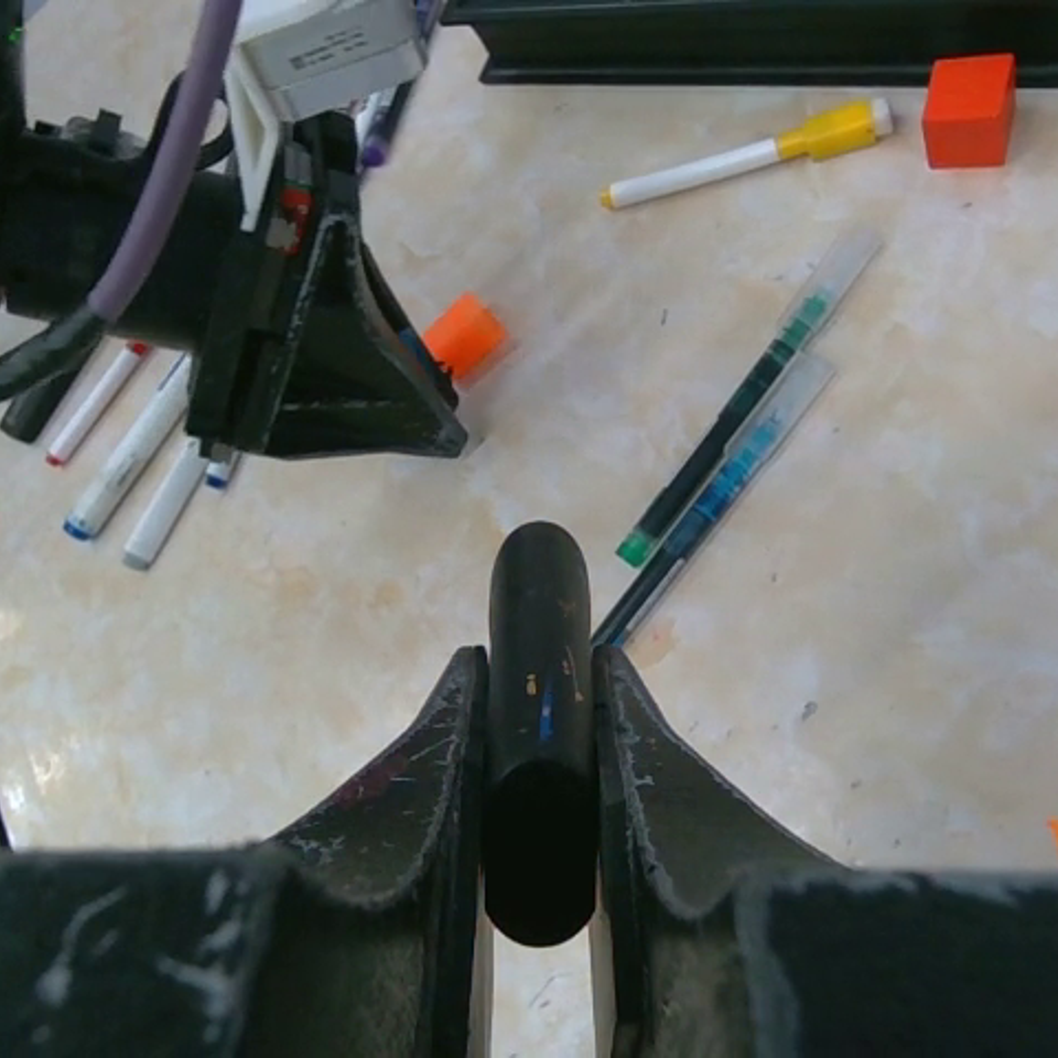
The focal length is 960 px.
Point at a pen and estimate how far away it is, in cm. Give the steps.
Location: (851, 252)
Opposite edges: (630, 564), (866, 232)
Size in pixels = √((866 - 630)² + (564 - 232)²) = 407 px
Actual size ≈ 14.2 cm
Depth = focal length · actual size / size in pixels = 960 · 14.2 / 407 = 33.5 cm
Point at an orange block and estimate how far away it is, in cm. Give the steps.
Location: (975, 82)
Opposite edges: (968, 58), (968, 166)
Size in pixels = 166 - 58 = 108 px
Actual size ≈ 3.4 cm
Depth = focal length · actual size / size in pixels = 960 · 3.4 / 108 = 30.2 cm
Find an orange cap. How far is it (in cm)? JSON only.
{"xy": [461, 340], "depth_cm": 38.3}
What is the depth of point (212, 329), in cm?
27.8
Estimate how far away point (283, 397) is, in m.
0.318
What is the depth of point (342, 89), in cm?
24.5
